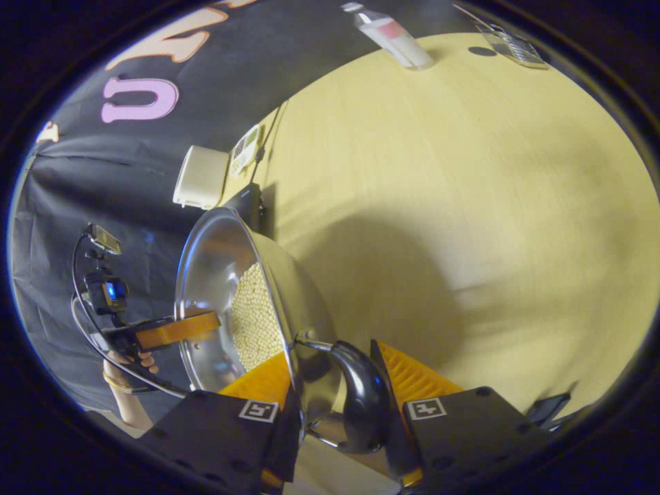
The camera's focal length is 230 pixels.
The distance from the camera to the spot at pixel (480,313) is 171 mm.
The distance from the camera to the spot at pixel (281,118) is 483 mm.
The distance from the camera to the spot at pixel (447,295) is 198 mm.
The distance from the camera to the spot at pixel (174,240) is 844 mm.
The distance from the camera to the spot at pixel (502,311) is 155 mm.
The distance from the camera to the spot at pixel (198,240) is 245 mm.
